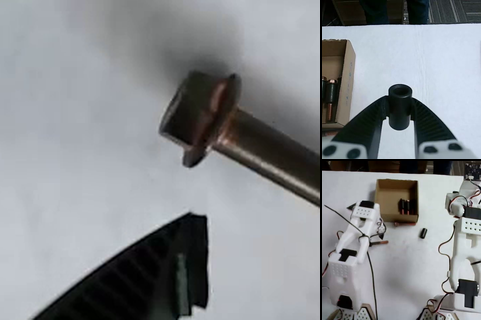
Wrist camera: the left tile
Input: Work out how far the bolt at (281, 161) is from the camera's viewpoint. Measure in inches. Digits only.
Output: 5.2
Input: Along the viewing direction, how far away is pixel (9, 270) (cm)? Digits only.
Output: 18.1
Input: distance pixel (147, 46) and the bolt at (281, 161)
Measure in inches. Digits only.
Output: 1.5
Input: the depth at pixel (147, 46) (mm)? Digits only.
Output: 138
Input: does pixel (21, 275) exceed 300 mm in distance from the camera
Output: No.
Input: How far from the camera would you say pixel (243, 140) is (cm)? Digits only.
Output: 13.1
